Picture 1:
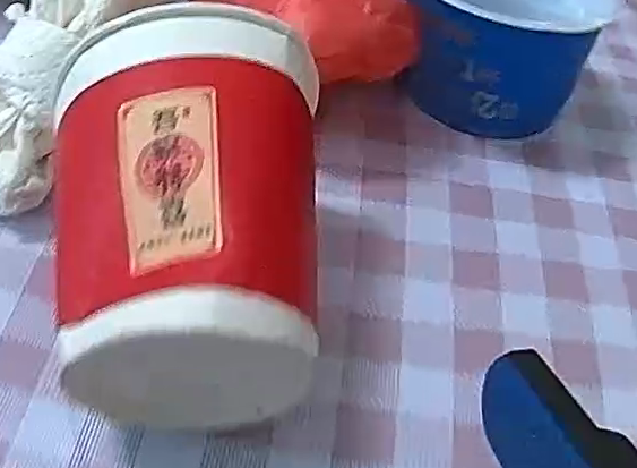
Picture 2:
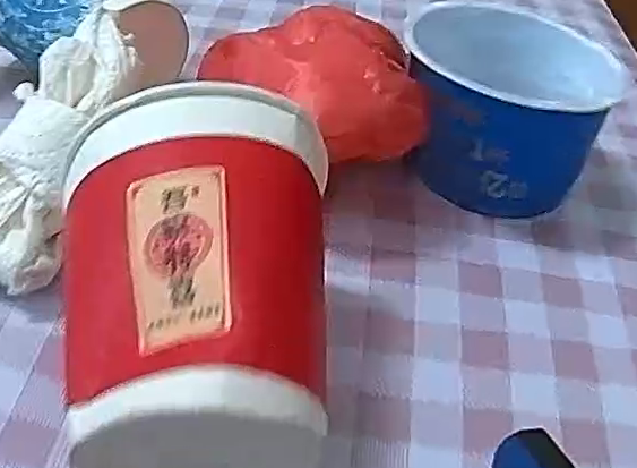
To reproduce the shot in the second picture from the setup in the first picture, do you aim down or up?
Up.
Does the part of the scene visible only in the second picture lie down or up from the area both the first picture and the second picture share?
Up.
